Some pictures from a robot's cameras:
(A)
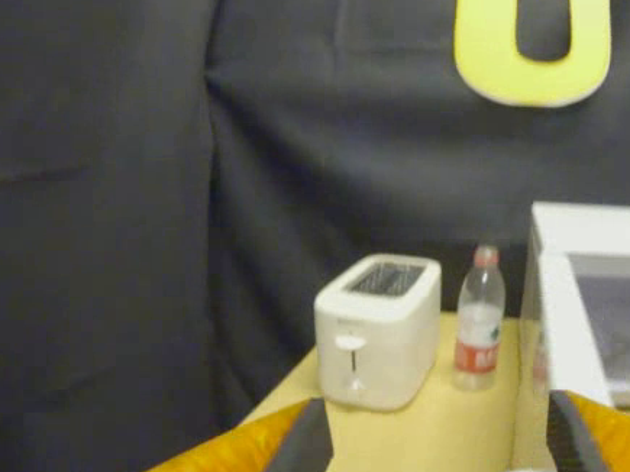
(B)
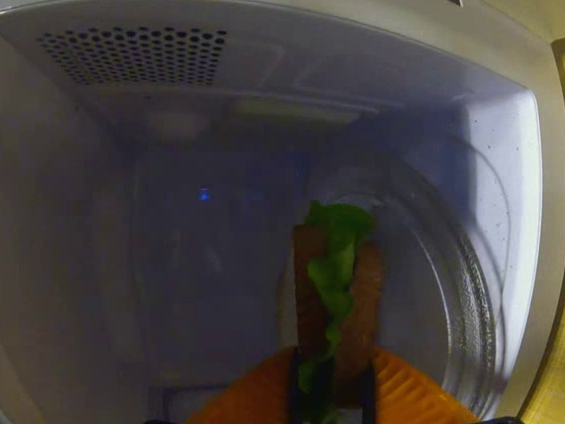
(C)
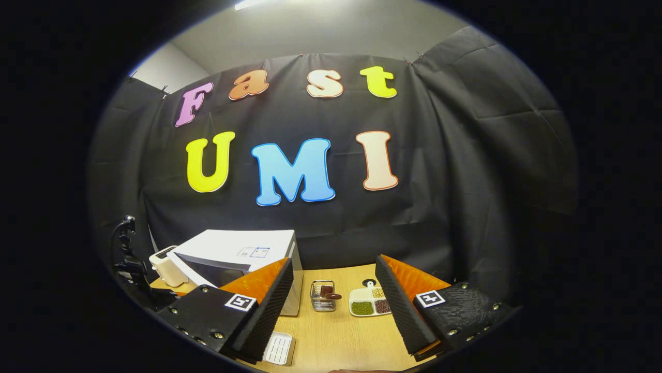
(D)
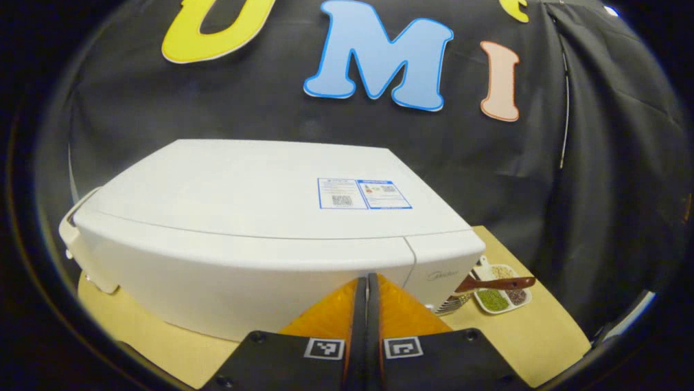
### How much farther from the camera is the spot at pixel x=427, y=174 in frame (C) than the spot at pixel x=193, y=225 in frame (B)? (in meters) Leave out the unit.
0.425

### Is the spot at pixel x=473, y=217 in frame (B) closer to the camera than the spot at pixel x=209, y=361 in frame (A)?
yes

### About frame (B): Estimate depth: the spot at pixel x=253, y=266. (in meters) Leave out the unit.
0.301

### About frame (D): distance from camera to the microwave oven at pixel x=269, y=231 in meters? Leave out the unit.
0.153

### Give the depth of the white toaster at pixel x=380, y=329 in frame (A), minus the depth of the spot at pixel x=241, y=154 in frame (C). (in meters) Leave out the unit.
-0.126

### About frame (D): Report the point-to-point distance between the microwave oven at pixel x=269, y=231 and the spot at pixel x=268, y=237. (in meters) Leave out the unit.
0.006

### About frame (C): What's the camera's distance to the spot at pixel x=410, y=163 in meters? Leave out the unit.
0.733

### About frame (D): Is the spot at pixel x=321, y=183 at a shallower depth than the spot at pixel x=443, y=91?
yes

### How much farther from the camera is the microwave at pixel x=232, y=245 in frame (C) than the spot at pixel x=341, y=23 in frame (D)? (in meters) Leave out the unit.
0.085

